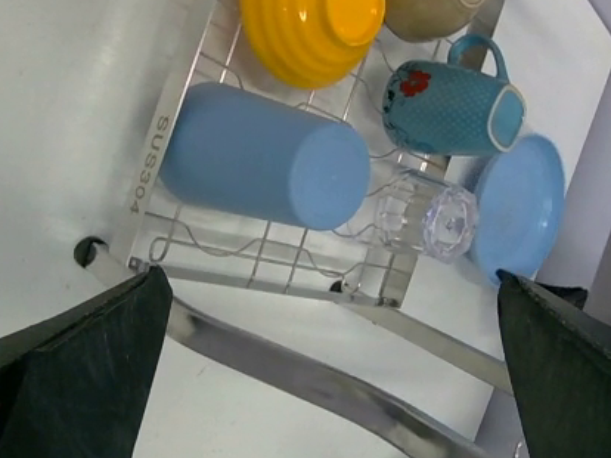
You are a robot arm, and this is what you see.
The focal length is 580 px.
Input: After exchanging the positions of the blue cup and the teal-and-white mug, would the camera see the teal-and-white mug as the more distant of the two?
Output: no
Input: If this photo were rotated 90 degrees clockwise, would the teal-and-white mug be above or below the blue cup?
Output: below
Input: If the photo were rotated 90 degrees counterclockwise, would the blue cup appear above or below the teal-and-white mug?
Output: below
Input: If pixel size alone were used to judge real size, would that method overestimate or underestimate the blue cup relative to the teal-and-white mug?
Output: overestimate
